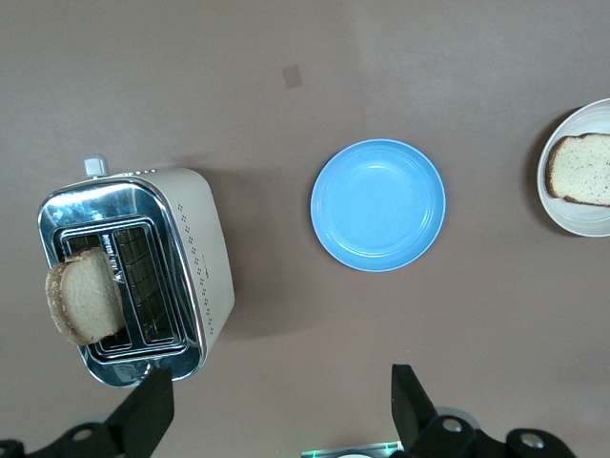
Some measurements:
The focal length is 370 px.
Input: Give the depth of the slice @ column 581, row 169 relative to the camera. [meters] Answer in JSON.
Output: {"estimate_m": 0.535}
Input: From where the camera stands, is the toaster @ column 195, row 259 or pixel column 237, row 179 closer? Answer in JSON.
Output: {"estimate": "toaster @ column 195, row 259"}
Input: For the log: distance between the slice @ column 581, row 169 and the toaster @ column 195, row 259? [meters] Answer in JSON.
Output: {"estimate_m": 0.556}
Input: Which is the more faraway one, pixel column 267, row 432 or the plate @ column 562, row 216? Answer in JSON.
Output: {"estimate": "pixel column 267, row 432"}
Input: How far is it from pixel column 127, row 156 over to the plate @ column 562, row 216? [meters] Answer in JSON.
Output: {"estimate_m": 0.669}
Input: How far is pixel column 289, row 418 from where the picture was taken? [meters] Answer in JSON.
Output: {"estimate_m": 0.662}
